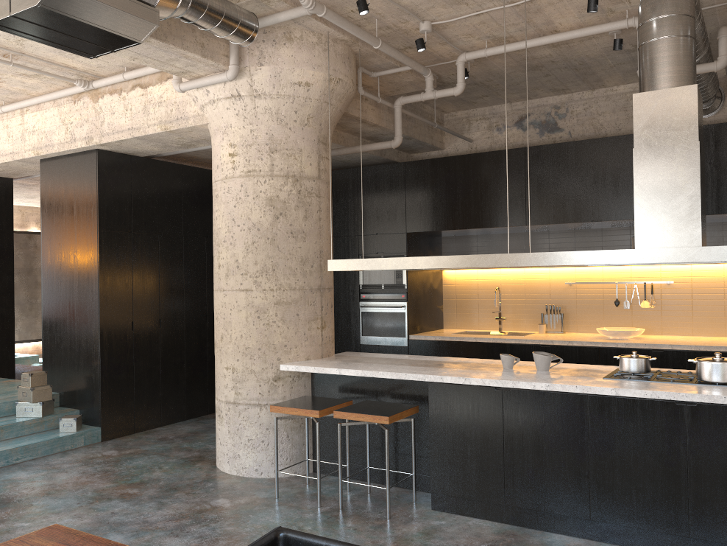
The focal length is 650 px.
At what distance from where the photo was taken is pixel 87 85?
6330 mm

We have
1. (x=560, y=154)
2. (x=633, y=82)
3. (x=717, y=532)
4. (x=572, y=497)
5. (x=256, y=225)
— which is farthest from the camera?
(x=633, y=82)

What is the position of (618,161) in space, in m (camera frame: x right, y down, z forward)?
(2.55, -1.11, 6.54)

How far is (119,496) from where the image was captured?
16.4 feet

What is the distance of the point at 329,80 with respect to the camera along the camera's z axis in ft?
17.5

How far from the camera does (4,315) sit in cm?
836

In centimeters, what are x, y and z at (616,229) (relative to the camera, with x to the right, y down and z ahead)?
(291, -50, 750)

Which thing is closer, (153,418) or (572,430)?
(572,430)

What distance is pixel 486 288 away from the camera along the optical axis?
8.33 m

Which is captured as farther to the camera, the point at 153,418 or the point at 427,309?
the point at 427,309

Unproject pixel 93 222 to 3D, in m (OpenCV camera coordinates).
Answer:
(-2.79, -0.52, 6.74)

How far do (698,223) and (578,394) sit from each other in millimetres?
1265

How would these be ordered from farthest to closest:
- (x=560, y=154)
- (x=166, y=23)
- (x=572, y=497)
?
1. (x=560, y=154)
2. (x=166, y=23)
3. (x=572, y=497)

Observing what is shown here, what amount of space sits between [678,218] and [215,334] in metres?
3.76

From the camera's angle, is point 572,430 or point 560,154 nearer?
point 572,430

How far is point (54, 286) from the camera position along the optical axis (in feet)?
23.3

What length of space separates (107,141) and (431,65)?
3.31 meters

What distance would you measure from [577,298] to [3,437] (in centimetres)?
629

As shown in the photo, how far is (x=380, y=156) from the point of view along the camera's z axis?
8.22 metres

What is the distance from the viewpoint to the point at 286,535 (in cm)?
233

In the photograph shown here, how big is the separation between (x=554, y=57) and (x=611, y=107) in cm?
145

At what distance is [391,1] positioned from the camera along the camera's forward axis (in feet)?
16.5

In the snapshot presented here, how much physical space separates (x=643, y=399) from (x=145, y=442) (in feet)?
16.0
